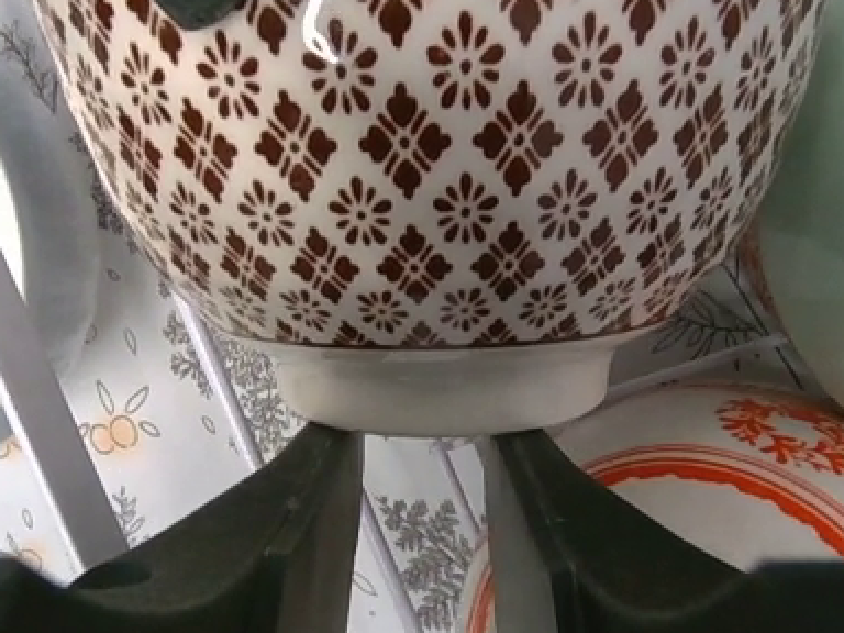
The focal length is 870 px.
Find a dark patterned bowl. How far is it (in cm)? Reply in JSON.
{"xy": [464, 150], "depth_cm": 8.7}
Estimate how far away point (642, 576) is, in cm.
7.3
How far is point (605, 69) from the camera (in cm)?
8.6
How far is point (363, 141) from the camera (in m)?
0.087
